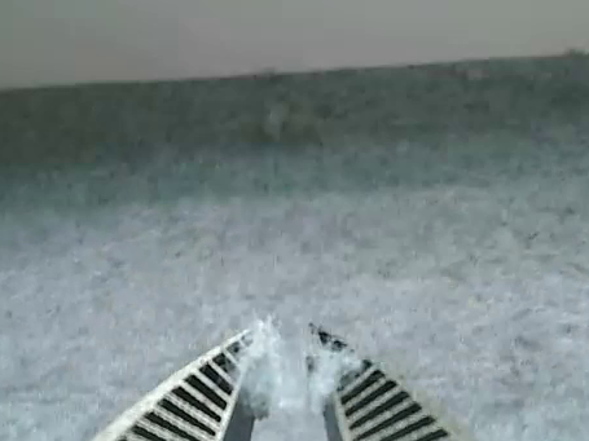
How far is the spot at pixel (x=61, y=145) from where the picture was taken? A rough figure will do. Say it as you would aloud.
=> forty-six centimetres
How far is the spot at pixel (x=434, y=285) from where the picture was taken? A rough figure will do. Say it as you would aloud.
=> thirty-one centimetres
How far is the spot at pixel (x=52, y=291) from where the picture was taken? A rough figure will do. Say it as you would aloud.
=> thirty-four centimetres
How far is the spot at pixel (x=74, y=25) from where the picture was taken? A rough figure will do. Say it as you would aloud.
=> forty-eight centimetres
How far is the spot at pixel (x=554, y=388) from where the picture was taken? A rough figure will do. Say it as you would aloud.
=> twenty-six centimetres
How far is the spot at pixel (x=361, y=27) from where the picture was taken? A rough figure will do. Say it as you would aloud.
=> forty-seven centimetres
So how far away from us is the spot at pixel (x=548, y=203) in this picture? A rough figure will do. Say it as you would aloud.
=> thirty-five centimetres
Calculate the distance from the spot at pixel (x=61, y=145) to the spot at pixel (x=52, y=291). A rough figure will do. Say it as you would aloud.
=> sixteen centimetres
